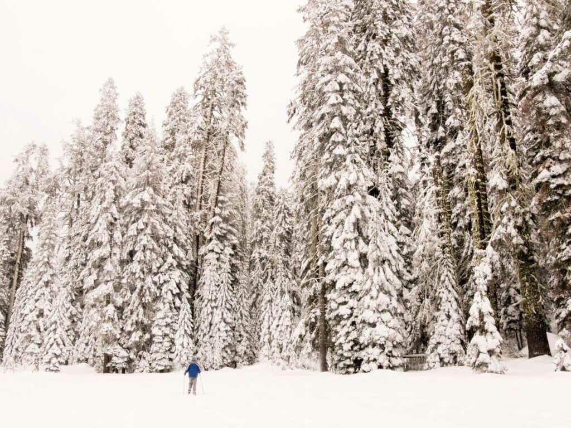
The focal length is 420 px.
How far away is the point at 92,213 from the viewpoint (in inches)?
1093

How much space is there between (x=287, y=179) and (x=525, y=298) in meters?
13.4

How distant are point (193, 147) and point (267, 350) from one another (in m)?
16.4

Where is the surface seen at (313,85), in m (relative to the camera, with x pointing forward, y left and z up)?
(23.47, -1.53, 7.15)

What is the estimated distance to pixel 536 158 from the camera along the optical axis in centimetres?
1625

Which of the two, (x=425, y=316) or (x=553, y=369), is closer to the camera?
(x=553, y=369)

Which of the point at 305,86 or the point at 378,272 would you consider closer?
the point at 378,272

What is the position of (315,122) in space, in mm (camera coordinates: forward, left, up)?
(22234, -1601, 4831)

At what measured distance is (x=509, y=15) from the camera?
17453 mm

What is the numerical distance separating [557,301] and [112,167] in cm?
2546

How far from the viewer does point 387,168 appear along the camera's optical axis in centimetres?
2138

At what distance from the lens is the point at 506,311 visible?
21.7 metres

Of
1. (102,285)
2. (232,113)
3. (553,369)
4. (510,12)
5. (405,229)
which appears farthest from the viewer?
(232,113)

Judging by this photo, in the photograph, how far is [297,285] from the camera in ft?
101

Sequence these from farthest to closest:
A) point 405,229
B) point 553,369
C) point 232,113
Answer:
point 232,113, point 405,229, point 553,369

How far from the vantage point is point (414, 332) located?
2269 centimetres

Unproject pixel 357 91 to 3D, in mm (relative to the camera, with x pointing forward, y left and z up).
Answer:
(21734, -3689, 6330)

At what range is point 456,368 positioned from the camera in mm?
17688

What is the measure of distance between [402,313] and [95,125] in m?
26.1

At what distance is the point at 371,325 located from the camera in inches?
714

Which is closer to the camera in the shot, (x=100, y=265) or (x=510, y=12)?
(x=510, y=12)

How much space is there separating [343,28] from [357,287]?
1295 centimetres

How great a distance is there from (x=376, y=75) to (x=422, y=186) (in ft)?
20.5
